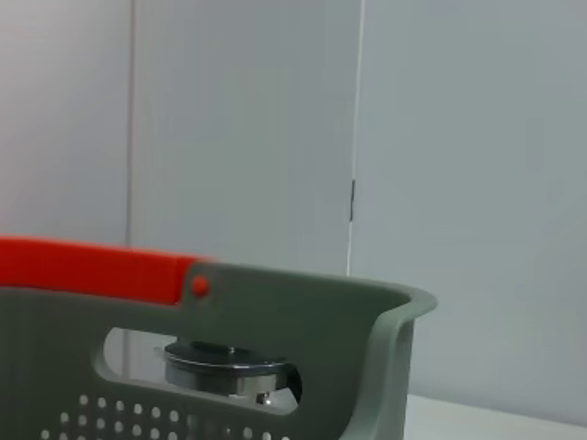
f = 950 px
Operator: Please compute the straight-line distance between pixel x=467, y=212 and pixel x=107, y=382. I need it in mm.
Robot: approx 531 millimeters
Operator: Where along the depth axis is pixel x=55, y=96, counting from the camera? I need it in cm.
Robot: That's 57.2 centimeters.
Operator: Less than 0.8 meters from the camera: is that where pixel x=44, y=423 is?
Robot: Yes
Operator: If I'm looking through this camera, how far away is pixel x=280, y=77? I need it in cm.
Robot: 81.3 centimeters or so.
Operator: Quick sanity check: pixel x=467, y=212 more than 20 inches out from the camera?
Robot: Yes
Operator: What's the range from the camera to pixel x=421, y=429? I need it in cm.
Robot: Close to 83.2 centimeters.
